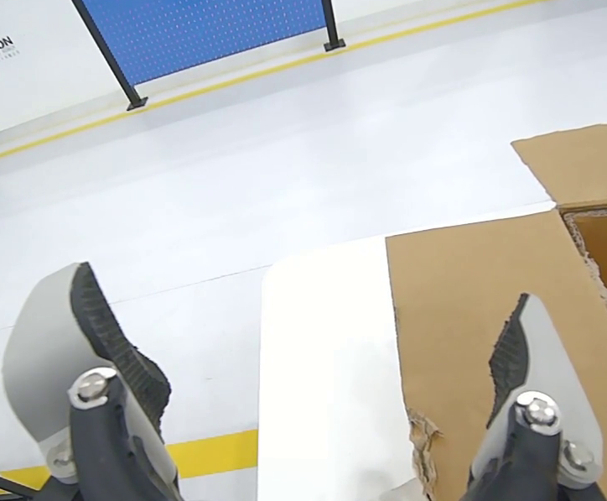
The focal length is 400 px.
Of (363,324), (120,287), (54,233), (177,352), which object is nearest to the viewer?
(363,324)

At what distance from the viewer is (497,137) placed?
5.573ft

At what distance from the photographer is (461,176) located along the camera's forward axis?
157.4 cm

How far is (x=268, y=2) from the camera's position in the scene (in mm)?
2562

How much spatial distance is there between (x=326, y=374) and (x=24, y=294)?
1.787 meters

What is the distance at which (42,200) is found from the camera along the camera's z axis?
2.226m

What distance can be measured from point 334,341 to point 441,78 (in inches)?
82.69

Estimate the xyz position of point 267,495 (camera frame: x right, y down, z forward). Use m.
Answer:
(-0.033, 0.221, 0.346)

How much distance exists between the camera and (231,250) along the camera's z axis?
5.207 ft

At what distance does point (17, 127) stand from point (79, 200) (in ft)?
4.373

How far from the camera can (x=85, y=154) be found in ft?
8.169

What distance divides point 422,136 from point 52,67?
2467 millimetres

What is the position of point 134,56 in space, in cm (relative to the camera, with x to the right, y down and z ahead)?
(-111.4, -127.6, 269.6)

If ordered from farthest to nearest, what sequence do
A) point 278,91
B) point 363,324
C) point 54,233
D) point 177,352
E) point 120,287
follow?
point 278,91, point 54,233, point 120,287, point 177,352, point 363,324

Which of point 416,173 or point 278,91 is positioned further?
point 278,91

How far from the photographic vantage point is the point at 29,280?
1.763 meters

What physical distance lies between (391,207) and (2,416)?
1564 mm

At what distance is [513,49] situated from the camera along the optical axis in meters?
2.200

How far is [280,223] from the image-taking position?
162.3 centimetres

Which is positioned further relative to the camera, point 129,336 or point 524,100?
point 524,100

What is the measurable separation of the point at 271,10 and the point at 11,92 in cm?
186.6

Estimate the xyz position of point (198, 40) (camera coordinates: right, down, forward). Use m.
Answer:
(-0.684, -1.361, 2.669)
